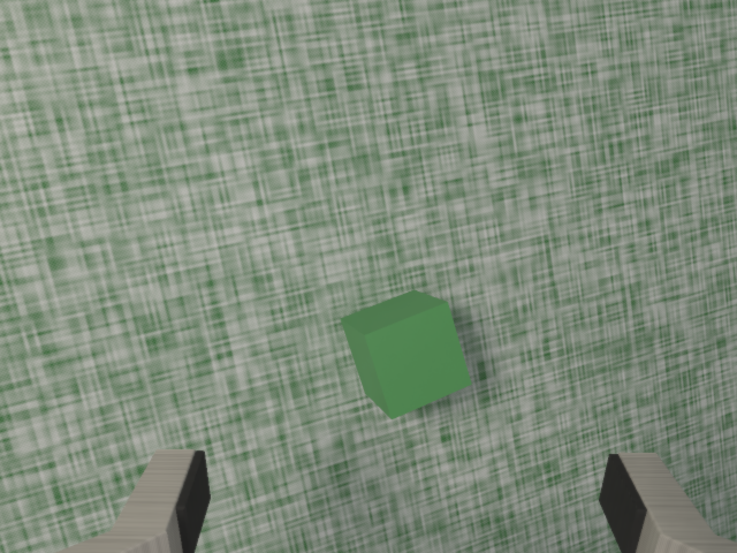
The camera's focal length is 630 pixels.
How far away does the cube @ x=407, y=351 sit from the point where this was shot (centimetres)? The camera is 20.3 centimetres from the cube @ x=407, y=351.
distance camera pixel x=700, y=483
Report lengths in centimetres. Depth: 28.5 centimetres.
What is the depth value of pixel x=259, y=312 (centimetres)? Somewhere near 21.7 centimetres.
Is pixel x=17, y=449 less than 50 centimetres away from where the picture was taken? Yes
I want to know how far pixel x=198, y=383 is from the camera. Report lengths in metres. Somewhere near 0.214 metres.
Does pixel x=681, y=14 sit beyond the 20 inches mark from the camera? No
